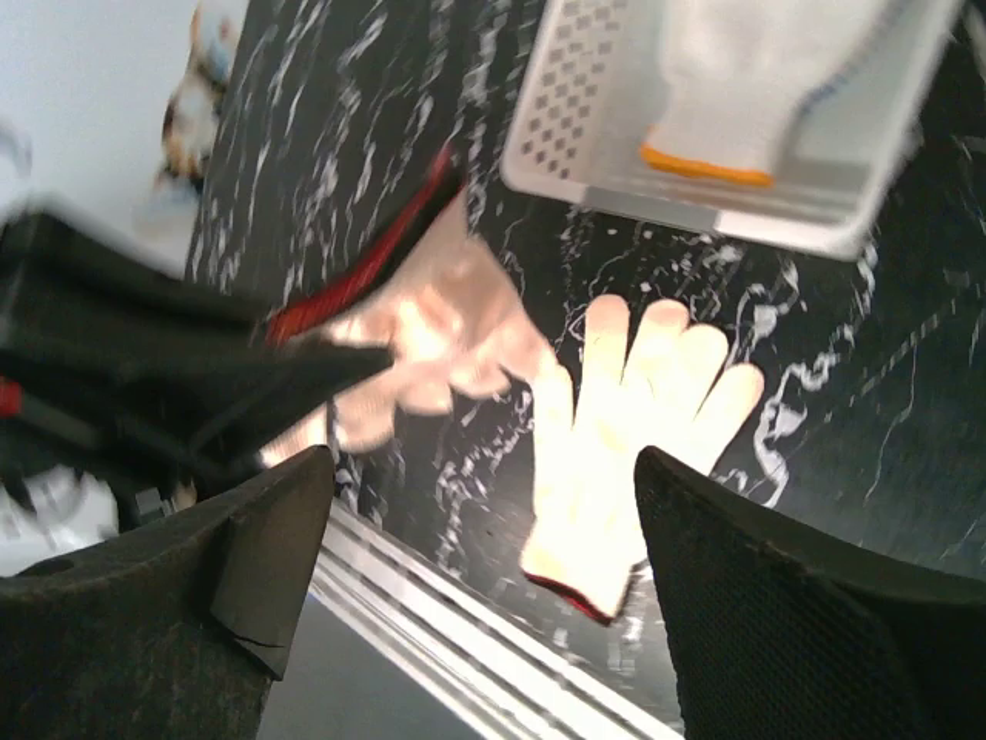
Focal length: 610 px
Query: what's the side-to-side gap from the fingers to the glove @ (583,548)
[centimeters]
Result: 6.2cm right.
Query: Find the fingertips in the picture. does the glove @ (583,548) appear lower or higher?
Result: Lower.
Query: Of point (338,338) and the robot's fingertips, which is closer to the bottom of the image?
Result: The robot's fingertips.
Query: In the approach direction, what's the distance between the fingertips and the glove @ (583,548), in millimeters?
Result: 96mm.
